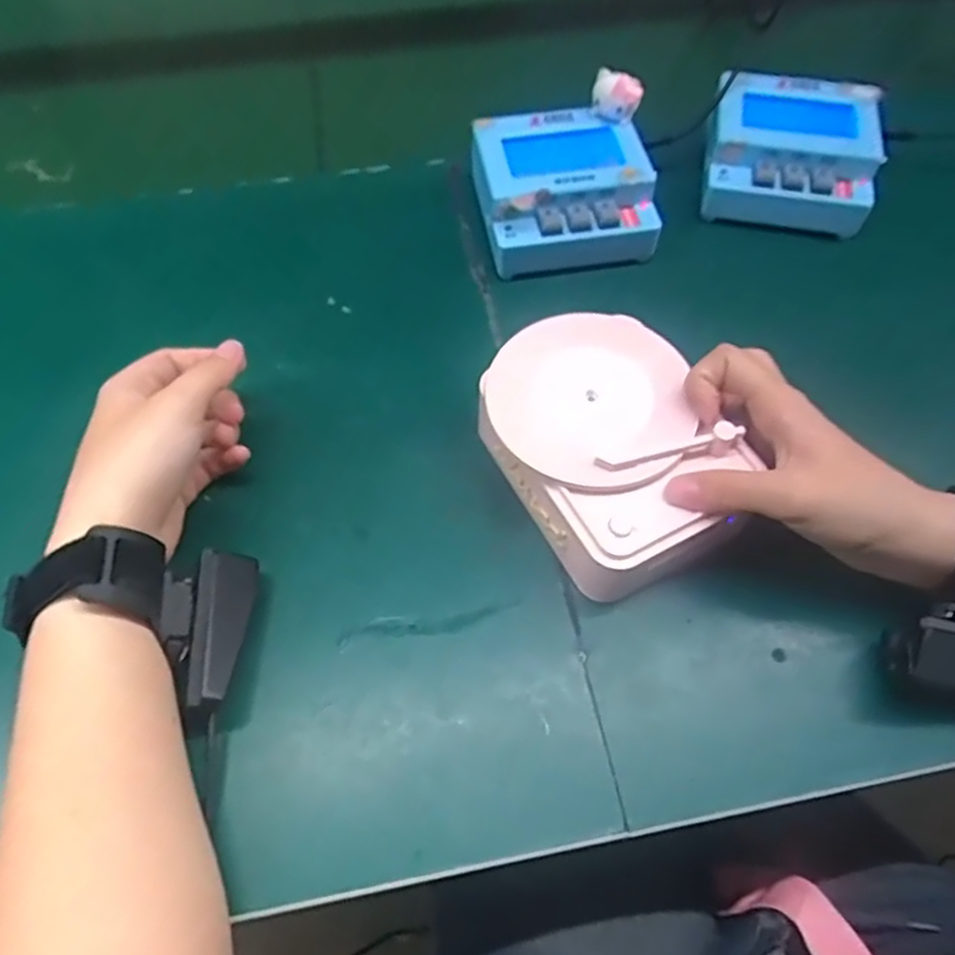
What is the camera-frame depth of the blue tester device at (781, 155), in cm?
47.7
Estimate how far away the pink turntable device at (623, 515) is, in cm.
35.8
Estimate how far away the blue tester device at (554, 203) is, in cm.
46.0
